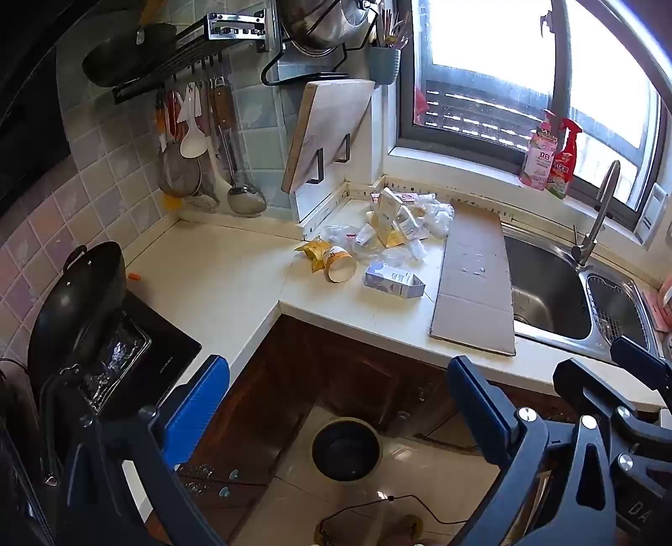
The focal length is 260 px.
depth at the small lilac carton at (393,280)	46.1 cm
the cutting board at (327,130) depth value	44.9 cm
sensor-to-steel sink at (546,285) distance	63.3 cm
